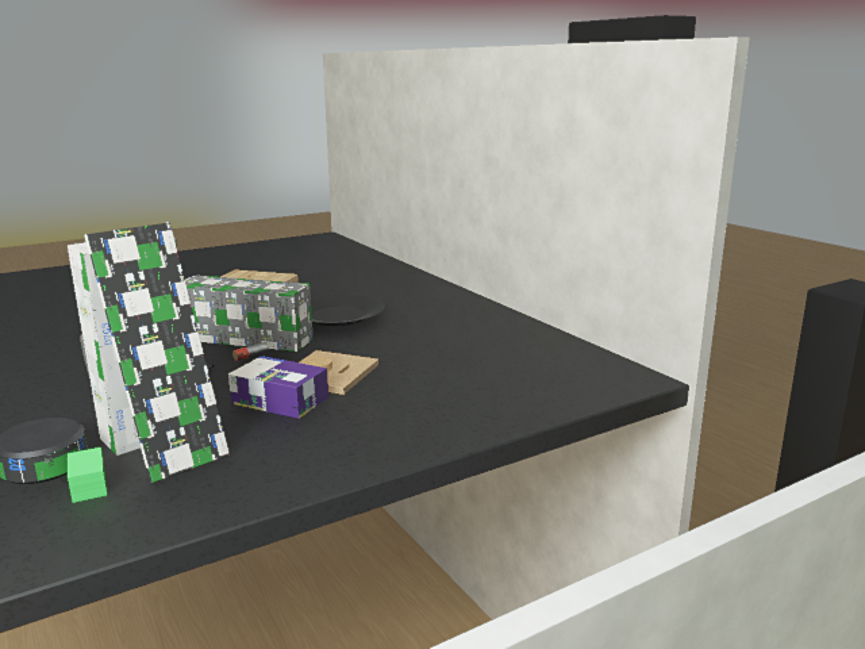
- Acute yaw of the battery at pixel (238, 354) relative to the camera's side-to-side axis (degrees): 42
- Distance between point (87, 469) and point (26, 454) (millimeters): 69
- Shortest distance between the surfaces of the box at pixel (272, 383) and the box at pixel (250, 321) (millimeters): 118
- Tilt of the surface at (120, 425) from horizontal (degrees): 90
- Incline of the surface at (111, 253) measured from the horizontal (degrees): 71
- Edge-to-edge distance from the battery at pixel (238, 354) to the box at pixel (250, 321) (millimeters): 6
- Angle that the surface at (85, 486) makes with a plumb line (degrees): 0
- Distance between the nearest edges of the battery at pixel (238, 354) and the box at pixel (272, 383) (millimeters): 96
